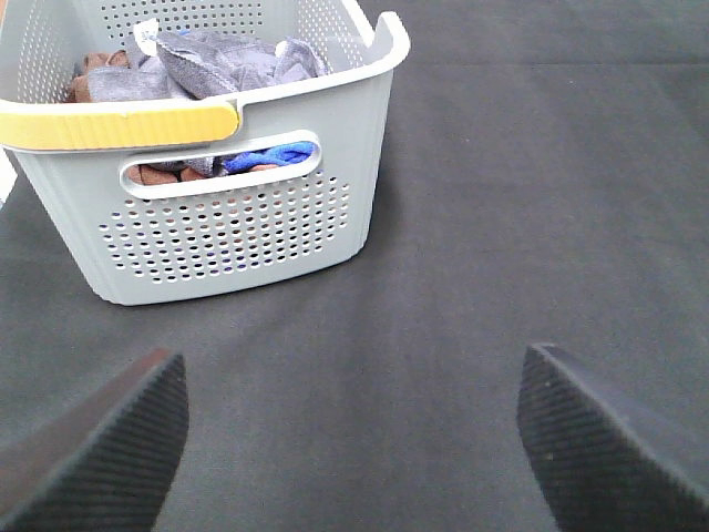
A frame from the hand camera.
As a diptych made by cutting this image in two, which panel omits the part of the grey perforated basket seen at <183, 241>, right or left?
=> right
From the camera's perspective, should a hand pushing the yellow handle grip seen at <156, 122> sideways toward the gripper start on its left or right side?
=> left
